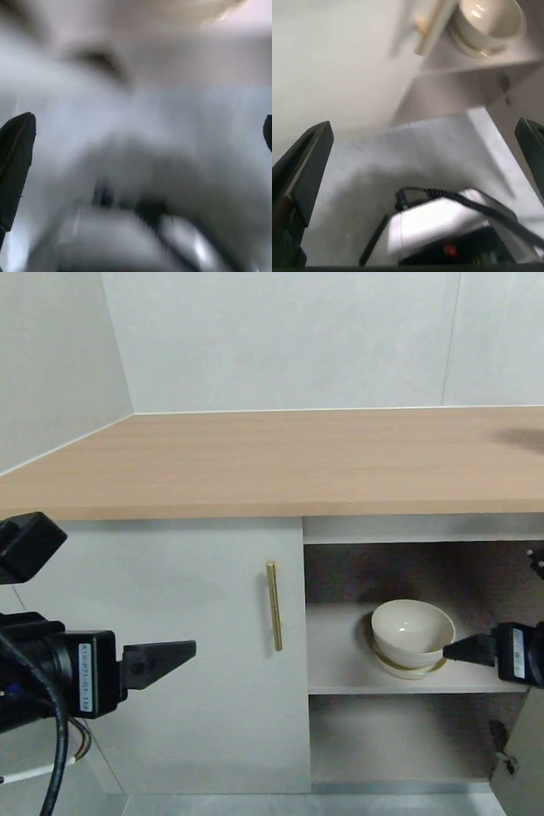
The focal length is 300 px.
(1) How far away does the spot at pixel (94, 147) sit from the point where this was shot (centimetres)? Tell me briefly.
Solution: 80.1cm.
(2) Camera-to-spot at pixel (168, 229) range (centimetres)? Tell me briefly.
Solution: The depth is 50.2cm.
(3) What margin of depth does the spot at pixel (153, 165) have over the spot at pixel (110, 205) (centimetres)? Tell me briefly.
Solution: That's about 18.3cm.
